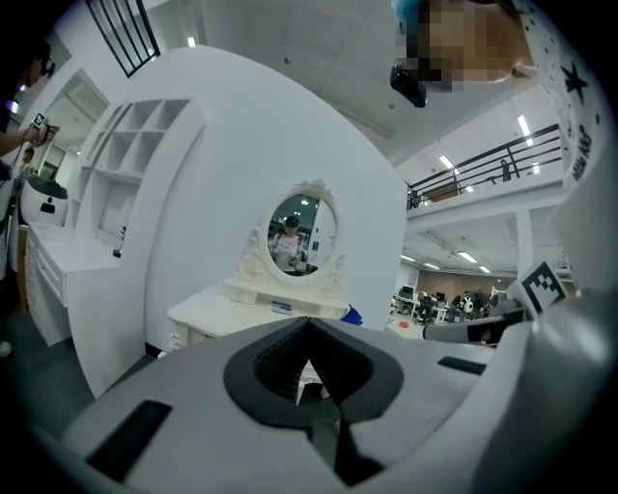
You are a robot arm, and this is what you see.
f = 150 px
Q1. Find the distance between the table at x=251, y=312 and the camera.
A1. 25.4 in.

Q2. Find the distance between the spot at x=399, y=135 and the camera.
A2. 149.7 in.

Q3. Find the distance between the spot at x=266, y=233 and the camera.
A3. 34.1 in.

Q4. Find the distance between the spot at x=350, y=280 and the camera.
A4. 39.6 in.

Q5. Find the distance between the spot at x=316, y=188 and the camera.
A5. 36.6 in.

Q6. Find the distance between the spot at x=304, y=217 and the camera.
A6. 37.6 in.

